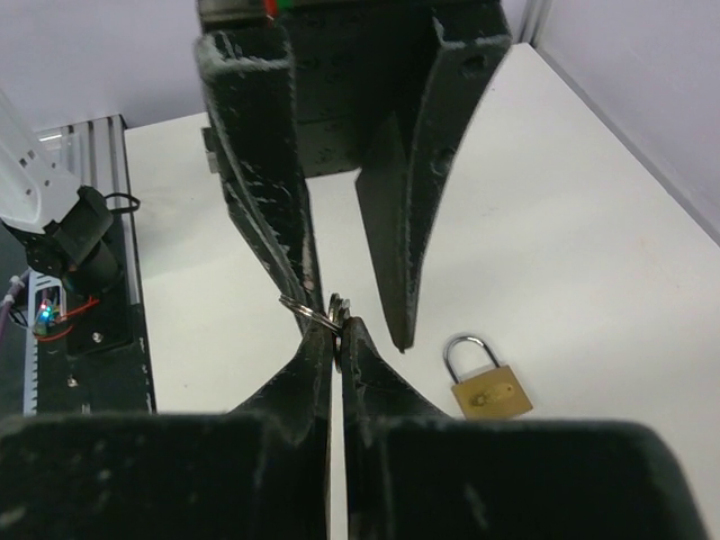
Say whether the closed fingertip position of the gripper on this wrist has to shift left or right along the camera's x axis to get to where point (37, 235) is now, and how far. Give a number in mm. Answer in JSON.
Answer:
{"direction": "left", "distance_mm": 299}

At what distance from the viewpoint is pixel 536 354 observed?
539 mm

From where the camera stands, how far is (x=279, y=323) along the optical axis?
0.556 m

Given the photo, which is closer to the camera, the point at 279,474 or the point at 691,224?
the point at 279,474

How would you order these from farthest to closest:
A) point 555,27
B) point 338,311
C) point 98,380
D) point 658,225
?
point 555,27 > point 658,225 > point 98,380 > point 338,311

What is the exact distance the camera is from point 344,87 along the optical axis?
0.151 metres

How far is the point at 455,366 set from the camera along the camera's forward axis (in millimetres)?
530

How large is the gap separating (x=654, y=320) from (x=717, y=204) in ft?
0.700

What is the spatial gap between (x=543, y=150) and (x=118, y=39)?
62.7 cm

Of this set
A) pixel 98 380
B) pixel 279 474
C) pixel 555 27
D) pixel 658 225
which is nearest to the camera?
pixel 279 474

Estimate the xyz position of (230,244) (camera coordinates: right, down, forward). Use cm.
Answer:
(-16.6, -3.2, 61.6)

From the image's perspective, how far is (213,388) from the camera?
0.512 metres

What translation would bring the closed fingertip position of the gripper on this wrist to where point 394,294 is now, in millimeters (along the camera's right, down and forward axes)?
(19, -8, 36)

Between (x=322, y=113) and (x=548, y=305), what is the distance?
48.2 centimetres

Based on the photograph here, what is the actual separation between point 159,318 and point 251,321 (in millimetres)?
108

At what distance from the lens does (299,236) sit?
0.512 feet

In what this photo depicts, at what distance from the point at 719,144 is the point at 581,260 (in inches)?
9.16

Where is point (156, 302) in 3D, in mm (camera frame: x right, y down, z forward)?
(-242, 38, 569)

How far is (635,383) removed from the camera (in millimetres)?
523

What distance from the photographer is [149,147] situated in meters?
0.713

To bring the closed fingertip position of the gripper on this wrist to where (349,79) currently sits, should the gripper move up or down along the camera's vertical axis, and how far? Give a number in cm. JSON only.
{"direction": "up", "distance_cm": 7.5}

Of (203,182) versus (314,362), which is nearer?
(314,362)

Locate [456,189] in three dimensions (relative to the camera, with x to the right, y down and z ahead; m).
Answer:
(0.131, -0.110, 0.673)

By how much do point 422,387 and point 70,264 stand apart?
387 millimetres

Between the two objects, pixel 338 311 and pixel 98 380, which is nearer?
pixel 338 311

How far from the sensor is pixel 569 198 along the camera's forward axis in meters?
0.667

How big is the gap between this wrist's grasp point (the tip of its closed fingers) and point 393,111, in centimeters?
7.3
